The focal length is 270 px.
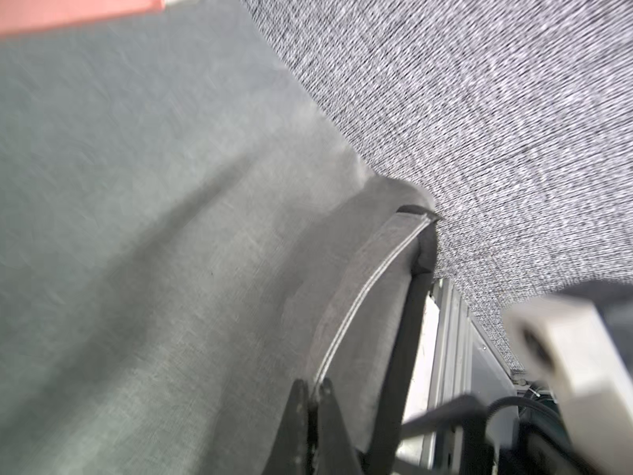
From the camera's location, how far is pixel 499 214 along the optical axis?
39.3 centimetres

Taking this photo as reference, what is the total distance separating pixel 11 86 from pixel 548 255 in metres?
0.564

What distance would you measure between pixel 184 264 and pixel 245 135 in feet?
0.335

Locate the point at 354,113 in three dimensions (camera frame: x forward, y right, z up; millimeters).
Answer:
(385, 53, 166)

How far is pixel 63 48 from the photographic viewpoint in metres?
0.143

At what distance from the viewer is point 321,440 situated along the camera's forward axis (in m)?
0.066

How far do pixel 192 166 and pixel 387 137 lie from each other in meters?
0.299

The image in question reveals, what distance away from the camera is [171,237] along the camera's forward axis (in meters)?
0.150

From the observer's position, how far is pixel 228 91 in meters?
0.197

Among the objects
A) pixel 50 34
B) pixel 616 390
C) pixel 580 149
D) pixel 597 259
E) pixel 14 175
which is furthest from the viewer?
pixel 597 259

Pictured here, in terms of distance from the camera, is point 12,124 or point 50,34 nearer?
point 12,124

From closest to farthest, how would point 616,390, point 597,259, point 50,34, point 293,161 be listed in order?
point 616,390
point 50,34
point 293,161
point 597,259

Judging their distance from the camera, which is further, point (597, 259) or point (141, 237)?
point (597, 259)

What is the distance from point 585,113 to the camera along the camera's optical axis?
294mm

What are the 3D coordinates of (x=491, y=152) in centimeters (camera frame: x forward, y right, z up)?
(34.9, 22.0, 10.0)

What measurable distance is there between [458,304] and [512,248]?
12.5 centimetres

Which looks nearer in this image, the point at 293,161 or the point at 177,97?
the point at 177,97

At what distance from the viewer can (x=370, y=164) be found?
0.423 m

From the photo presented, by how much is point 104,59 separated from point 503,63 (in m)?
0.360

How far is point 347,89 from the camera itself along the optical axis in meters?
0.369

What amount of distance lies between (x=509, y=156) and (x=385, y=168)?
151 mm

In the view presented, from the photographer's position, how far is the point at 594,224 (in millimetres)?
354

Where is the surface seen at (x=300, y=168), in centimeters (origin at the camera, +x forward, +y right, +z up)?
(23.5, -1.5, 5.7)
